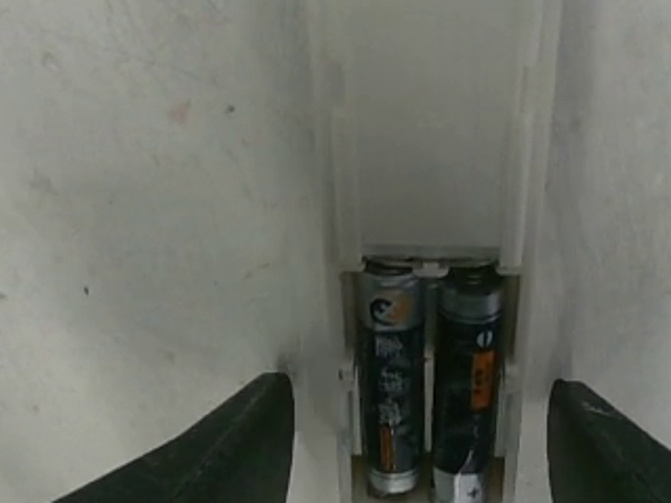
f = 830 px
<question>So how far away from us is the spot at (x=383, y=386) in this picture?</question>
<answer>122 millimetres</answer>
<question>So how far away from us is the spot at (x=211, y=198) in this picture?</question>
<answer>136 millimetres</answer>
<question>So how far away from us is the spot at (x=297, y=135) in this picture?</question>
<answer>128 millimetres</answer>
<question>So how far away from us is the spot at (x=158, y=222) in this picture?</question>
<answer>139 millimetres</answer>
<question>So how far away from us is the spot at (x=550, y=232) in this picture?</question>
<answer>131 millimetres</answer>
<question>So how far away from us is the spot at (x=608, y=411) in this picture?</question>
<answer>118 millimetres</answer>
